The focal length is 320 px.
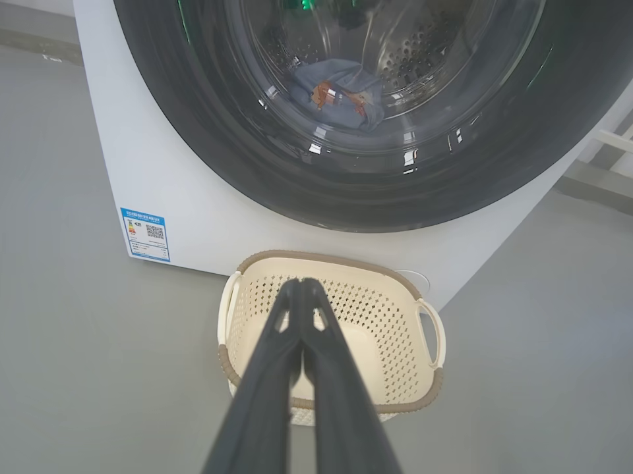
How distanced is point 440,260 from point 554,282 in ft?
1.590

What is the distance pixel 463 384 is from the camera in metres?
0.523

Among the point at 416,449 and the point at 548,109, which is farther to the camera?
the point at 416,449

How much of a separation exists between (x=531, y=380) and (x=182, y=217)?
0.639 meters

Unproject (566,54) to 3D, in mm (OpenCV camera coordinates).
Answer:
(219, -160, 273)

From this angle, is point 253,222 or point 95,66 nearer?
point 95,66

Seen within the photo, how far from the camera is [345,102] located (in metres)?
0.397

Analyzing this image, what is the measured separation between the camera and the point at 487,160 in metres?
0.337

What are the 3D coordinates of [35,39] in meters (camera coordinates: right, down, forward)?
(-0.765, -0.541, 0.813)

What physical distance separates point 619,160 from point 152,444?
180.4 cm

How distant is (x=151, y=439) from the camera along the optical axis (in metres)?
0.358

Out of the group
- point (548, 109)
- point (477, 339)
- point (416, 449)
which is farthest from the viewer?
point (477, 339)

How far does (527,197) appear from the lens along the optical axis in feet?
1.362

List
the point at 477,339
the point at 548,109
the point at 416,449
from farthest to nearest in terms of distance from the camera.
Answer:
the point at 477,339 > the point at 416,449 > the point at 548,109

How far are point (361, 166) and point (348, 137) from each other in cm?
4.1

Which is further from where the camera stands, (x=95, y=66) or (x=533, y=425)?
(x=533, y=425)

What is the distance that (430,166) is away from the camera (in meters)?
0.361

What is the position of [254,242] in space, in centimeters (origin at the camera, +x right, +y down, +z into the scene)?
(-9.5, 0.9, 49.9)

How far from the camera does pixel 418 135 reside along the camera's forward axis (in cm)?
37.5

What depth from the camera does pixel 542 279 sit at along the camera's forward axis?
78.5 centimetres

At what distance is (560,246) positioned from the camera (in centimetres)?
91.8

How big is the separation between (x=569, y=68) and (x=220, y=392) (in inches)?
20.10

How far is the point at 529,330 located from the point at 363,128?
21.75 inches
